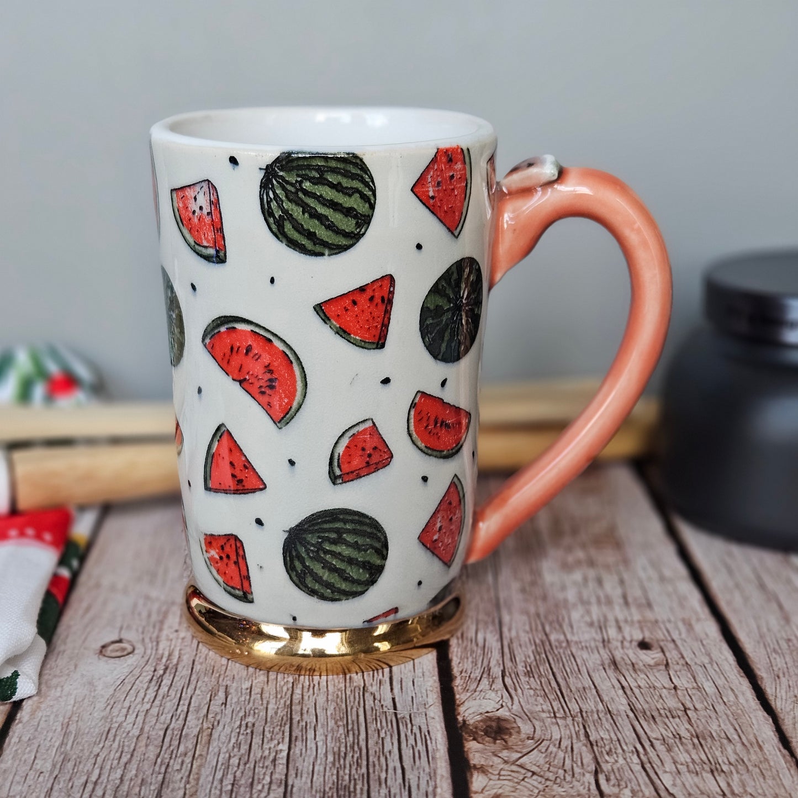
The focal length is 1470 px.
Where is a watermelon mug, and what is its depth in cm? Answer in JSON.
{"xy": [358, 367], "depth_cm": 33.4}
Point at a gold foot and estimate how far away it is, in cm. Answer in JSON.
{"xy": [321, 641], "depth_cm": 36.0}
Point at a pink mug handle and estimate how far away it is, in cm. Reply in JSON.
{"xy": [636, 347], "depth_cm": 36.1}
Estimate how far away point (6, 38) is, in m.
0.440
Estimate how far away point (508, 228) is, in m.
0.353
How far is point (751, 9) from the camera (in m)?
0.463
